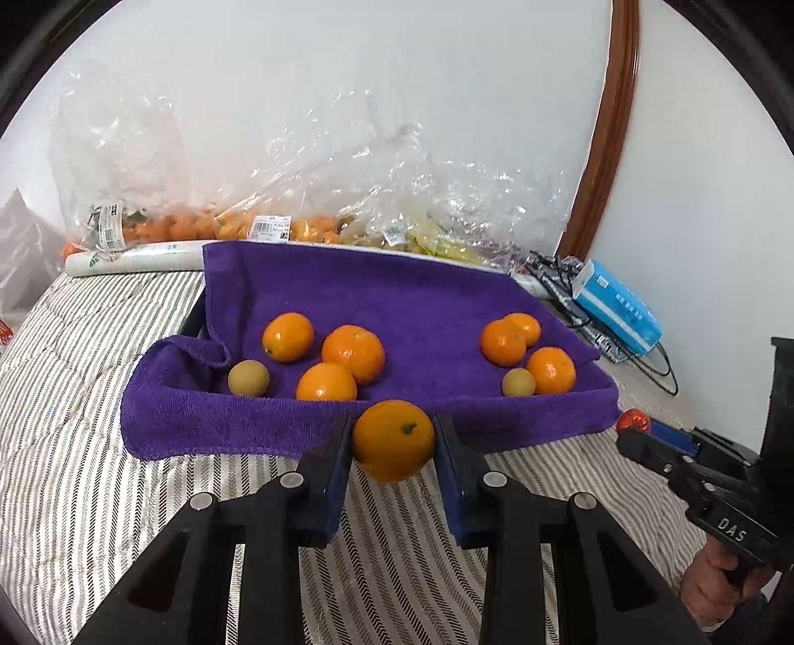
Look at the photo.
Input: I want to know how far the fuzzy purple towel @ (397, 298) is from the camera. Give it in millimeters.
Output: 307 millimeters
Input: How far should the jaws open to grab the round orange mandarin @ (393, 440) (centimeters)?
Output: 3.0 centimeters
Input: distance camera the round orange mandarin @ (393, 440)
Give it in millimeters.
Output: 97 millimeters
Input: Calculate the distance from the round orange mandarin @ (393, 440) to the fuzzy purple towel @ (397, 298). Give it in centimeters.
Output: 22.4 centimeters
